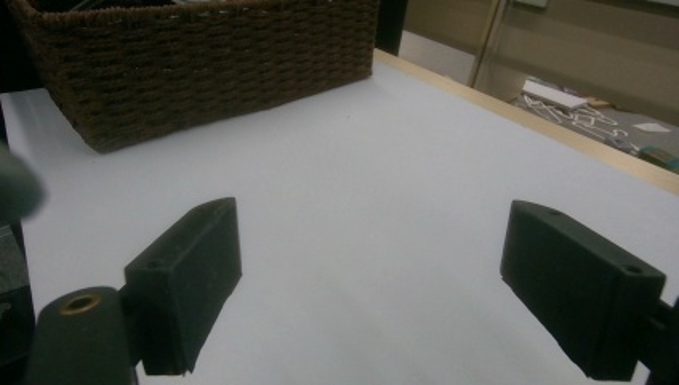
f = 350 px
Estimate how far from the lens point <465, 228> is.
about 29 centimetres

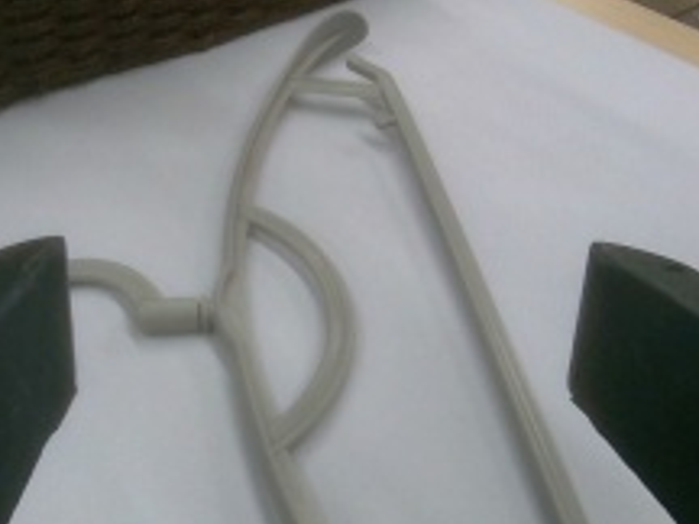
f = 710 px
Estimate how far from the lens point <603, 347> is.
about 10 centimetres

